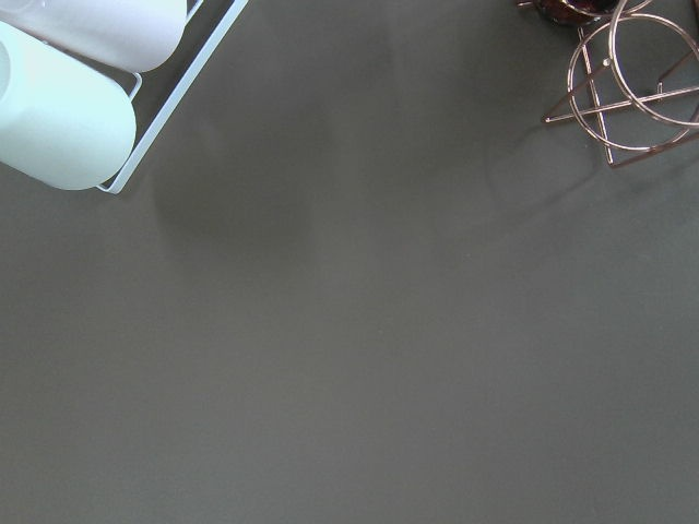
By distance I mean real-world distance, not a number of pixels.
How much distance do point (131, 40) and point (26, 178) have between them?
18.6 centimetres

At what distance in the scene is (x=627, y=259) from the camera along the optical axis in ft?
1.230

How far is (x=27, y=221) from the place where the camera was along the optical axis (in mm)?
396

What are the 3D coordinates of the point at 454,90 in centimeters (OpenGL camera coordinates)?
(7.8, 13.1, -38.1)

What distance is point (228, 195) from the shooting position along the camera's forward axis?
1.275 feet

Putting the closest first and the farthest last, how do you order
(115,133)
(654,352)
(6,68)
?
(6,68), (115,133), (654,352)

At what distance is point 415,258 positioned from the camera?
0.382 metres

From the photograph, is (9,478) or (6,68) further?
(9,478)

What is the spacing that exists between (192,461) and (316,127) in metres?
0.273

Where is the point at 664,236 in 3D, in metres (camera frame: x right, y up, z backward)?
(0.232, 0.021, -0.374)

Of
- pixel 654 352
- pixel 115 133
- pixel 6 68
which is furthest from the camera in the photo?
pixel 654 352

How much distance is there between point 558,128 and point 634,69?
70 millimetres

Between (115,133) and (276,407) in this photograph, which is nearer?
(115,133)

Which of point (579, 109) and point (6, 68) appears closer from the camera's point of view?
point (6, 68)

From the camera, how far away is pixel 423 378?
38.2cm

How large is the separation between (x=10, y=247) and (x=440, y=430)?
1.188 ft

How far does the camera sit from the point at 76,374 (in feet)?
1.294

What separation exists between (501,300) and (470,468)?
128 millimetres

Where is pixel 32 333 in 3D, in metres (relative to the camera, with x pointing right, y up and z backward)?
(-0.248, -0.054, -0.396)

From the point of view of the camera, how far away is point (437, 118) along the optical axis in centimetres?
38.1

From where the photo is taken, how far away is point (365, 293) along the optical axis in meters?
0.384

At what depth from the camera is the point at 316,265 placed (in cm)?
38.6

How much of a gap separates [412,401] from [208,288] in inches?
6.97
